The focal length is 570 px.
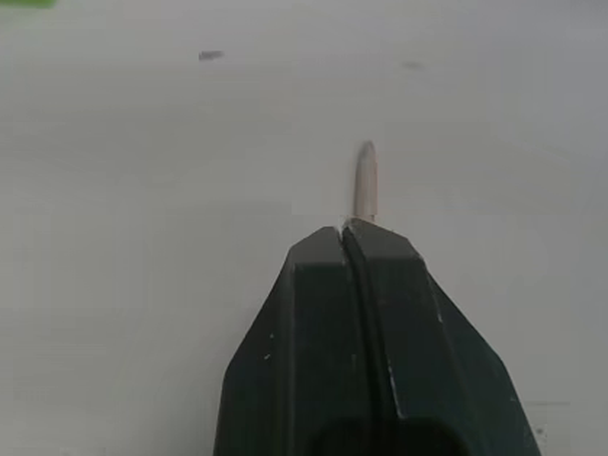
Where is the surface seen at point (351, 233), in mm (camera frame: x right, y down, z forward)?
(7, 1, 88)

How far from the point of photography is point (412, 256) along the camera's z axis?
0.078 m

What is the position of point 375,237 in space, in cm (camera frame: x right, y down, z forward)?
(1.1, 0.1, 8.6)

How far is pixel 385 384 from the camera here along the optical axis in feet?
0.203

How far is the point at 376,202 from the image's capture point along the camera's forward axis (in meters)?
0.143

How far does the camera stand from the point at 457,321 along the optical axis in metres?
0.071

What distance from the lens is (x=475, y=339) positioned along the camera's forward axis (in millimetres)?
70

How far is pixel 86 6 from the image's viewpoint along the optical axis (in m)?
0.180

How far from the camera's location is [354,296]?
2.87 inches

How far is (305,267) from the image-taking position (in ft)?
0.253

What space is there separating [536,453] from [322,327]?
1.01 inches

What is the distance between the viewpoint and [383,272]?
0.075m

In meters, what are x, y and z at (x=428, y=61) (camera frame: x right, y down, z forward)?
(0.040, -0.053, 0.179)
